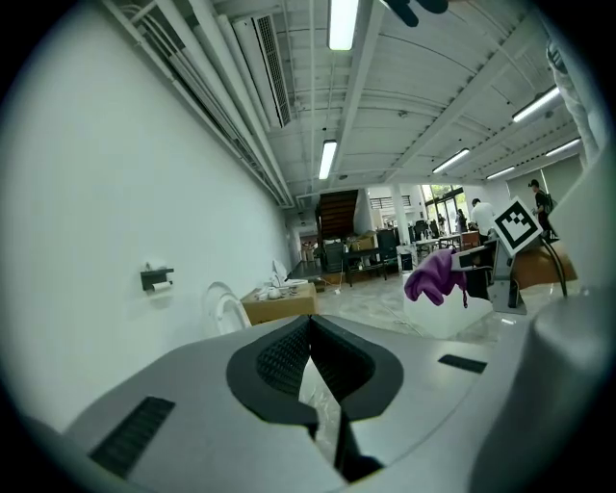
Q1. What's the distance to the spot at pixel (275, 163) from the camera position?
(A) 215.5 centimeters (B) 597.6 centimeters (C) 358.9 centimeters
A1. A

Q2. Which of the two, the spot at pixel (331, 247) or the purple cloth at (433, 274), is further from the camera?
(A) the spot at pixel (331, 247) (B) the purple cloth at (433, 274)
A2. A

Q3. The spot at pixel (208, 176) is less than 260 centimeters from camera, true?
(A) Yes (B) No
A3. A

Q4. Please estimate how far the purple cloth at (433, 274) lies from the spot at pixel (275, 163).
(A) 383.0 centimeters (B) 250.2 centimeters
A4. B

